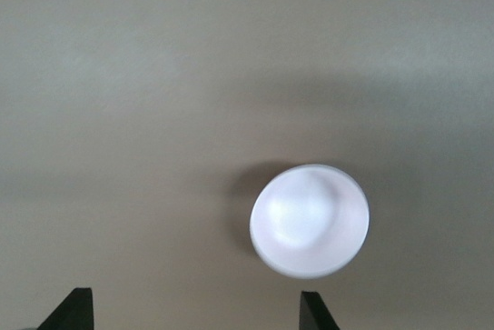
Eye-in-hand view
Could you work out how far sideways the hand needs to shift to line up with the white bowl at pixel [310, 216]?
11.2 centimeters to the right
After a 38 centimeters push forward along its pointing axis, is the end effector still shy of the white bowl?
no
